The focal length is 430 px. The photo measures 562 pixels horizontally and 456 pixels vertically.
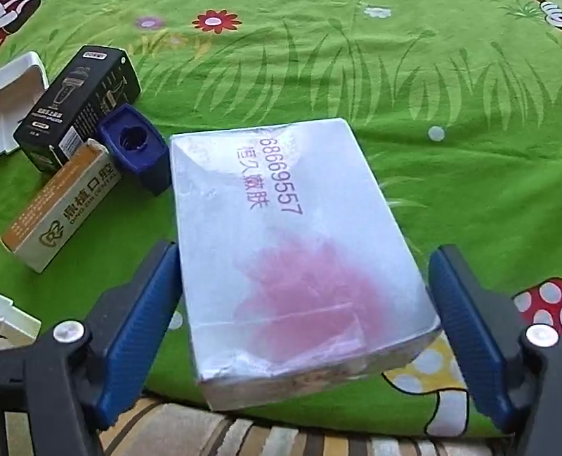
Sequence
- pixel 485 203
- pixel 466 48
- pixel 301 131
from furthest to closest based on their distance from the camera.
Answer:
pixel 466 48, pixel 485 203, pixel 301 131

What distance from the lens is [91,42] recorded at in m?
0.32

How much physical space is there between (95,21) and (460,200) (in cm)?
33.2

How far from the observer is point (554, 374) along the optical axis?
66 millimetres

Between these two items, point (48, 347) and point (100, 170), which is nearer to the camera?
point (48, 347)

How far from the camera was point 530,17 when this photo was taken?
0.939ft

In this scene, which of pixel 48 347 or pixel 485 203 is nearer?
pixel 48 347

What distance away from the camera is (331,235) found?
4.82 inches

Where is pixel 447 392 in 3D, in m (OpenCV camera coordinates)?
(0.074, 0.081, 0.182)

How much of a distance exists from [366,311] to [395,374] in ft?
0.32

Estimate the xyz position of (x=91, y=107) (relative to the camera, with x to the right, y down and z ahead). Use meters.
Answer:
(-0.115, -0.067, 0.236)

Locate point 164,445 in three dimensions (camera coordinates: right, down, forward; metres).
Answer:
(-0.047, 0.091, 0.157)

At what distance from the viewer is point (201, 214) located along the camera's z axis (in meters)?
0.12

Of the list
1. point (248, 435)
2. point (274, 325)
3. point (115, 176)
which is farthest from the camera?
point (115, 176)

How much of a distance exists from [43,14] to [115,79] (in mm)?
205

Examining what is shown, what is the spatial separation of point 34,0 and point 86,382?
0.46 metres

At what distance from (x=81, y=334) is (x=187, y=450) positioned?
0.10 m

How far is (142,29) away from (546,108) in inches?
12.40

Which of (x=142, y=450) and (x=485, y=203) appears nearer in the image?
(x=142, y=450)

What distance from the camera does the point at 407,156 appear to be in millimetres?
239

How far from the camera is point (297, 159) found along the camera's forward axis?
14.0 cm

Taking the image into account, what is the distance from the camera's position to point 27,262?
8.31 inches

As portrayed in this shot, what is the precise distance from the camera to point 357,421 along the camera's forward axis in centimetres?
18.3
